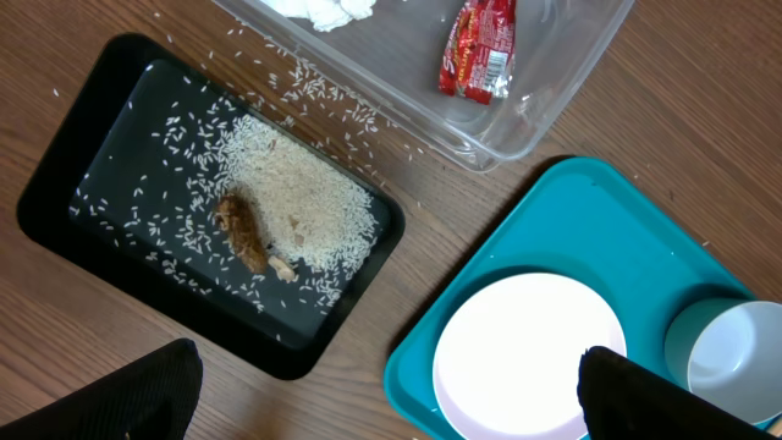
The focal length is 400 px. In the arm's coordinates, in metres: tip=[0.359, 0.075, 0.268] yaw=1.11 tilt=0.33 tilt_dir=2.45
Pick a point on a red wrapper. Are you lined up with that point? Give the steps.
Red wrapper: pixel (479, 49)
Where the gripper would land: (369, 219)
Gap right in the picture ≈ 0.089 m
Gap up in the picture ≈ 0.142 m
Picture right, in the arm's axes = (cos(yaw), sin(yaw)) = (cos(1.11), sin(1.11)) = (0.445, 0.896)
Picture up, in the arm's axes = (-sin(yaw), cos(yaw)) = (-0.896, 0.445)
Move = gap right * picture right + gap up * picture up = 0.089 * (0.445, 0.896) + 0.142 * (-0.896, 0.445) = (-0.088, 0.143) m
Target = tip + move = (0.359, 0.075) + (-0.088, 0.143) = (0.271, 0.218) m
Distance to move = sqrt((-0.088)^2 + 0.143^2) = 0.168 m
Lined up (within 0.02 m)? 0.168 >= 0.02, so no
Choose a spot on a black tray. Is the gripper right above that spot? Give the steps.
Black tray: pixel (104, 150)
Where the gripper would land: (369, 219)
Gap right in the picture ≈ -0.228 m
Gap up in the picture ≈ 0.060 m
Picture right, in the arm's axes = (cos(yaw), sin(yaw)) = (cos(1.11), sin(1.11)) = (0.445, 0.896)
Picture up, in the arm's axes = (-sin(yaw), cos(yaw)) = (-0.896, 0.445)
Move = gap right * picture right + gap up * picture up = -0.228 * (0.445, 0.896) + 0.060 * (-0.896, 0.445) = (-0.155, -0.178) m
Target = tip + move = (0.359, 0.075) + (-0.155, -0.178) = (0.204, -0.103) m
Distance to move = sqrt((-0.155)^2 + (-0.178)^2) = 0.236 m
Lined up (within 0.02 m)? 0.236 >= 0.02, so no
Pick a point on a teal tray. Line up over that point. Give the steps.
Teal tray: pixel (584, 231)
Where the gripper would land: (369, 219)
Gap right in the picture ≈ 0.205 m
Gap up in the picture ≈ -0.013 m
Picture right, in the arm's axes = (cos(yaw), sin(yaw)) = (cos(1.11), sin(1.11)) = (0.445, 0.896)
Picture up, in the arm's axes = (-sin(yaw), cos(yaw)) = (-0.896, 0.445)
Move = gap right * picture right + gap up * picture up = 0.205 * (0.445, 0.896) + (-0.013) * (-0.896, 0.445) = (0.103, 0.178) m
Target = tip + move = (0.359, 0.075) + (0.103, 0.178) = (0.462, 0.253) m
Distance to move = sqrt(0.103^2 + 0.178^2) = 0.206 m
Lined up before moving (within 0.02 m)? 0.206 >= 0.02, so no
